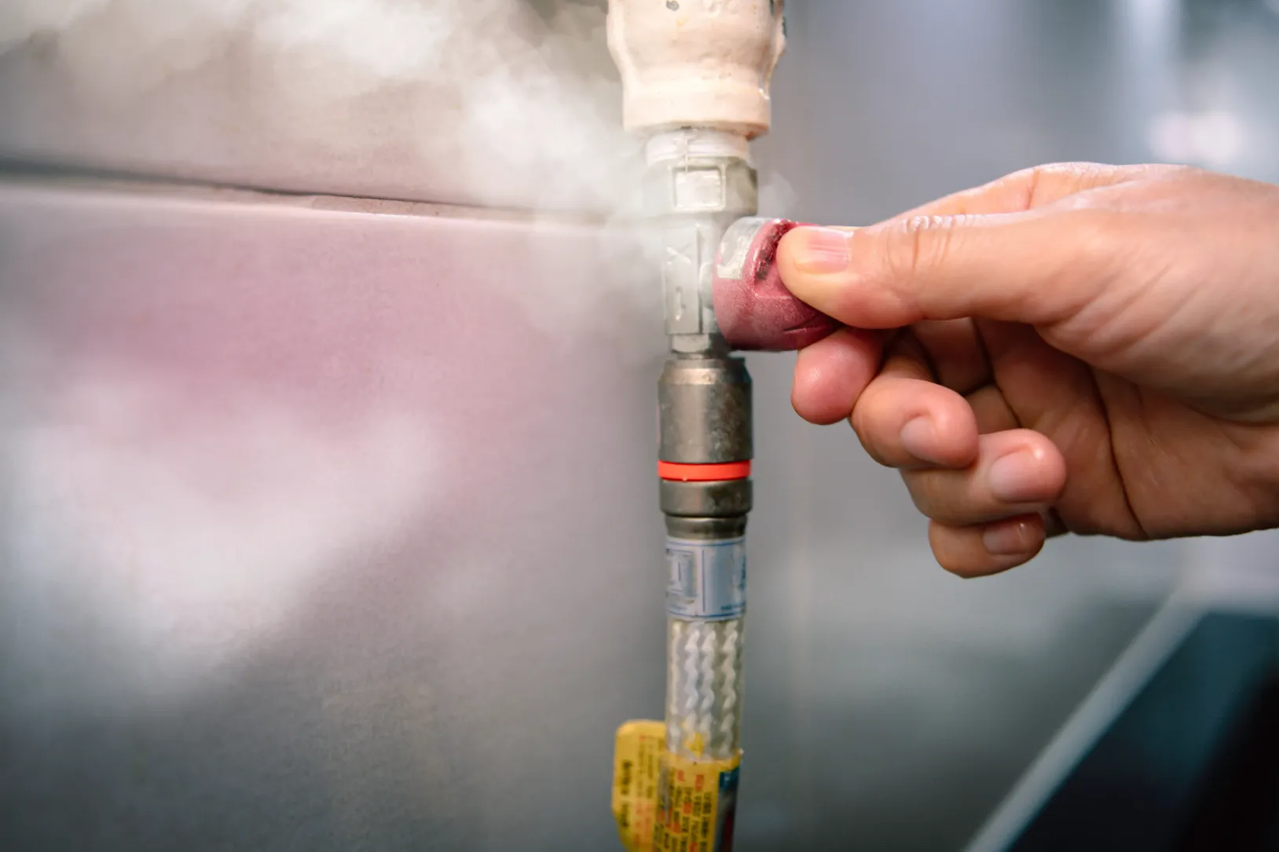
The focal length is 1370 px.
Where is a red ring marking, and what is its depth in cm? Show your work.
Position in the image: (703, 471)
Edges: (660, 473), (749, 471)
Span in pixels = sqrt((749 - 660)^2 + (473 - 471)^2) = 89 px
Real span: about 2.0 cm
Depth = focal length * real span / span in pixels = 1370 * 2.0 / 89 = 30.8 cm
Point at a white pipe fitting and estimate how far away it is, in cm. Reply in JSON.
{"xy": [696, 32], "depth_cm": 30.0}
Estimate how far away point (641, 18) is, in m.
0.30
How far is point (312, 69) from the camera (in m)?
0.28
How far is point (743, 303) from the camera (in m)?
0.30
